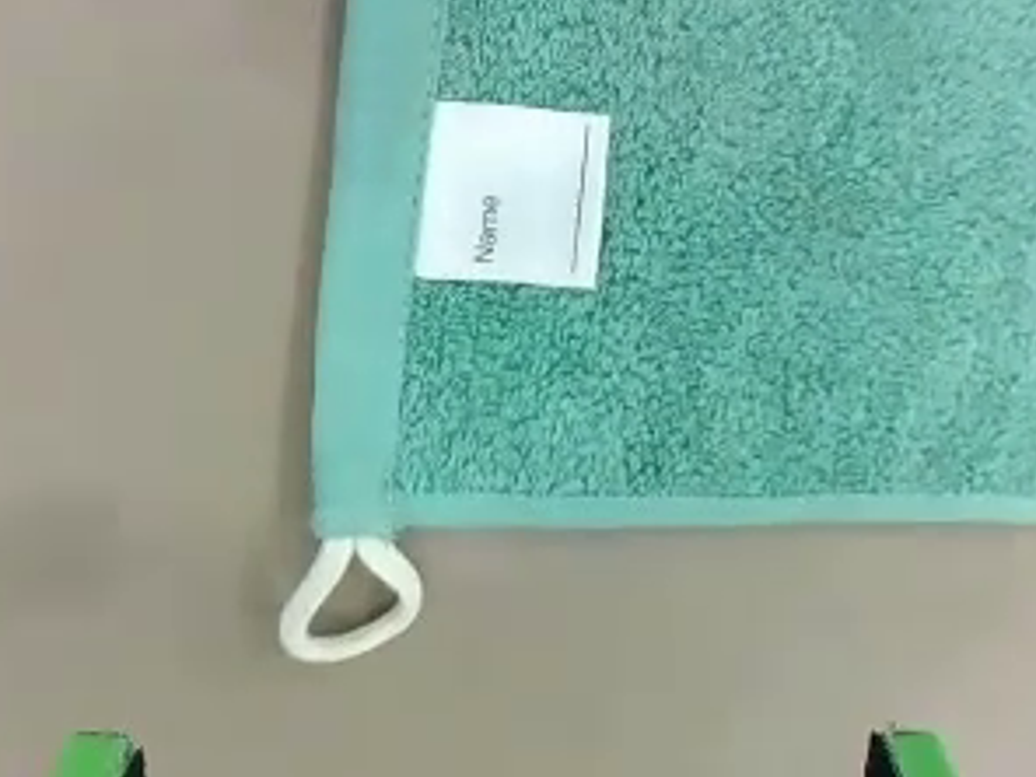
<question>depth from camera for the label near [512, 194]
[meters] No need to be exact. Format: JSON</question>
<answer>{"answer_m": 0.23}</answer>
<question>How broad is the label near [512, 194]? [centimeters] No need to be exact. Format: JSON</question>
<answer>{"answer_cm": 3}</answer>
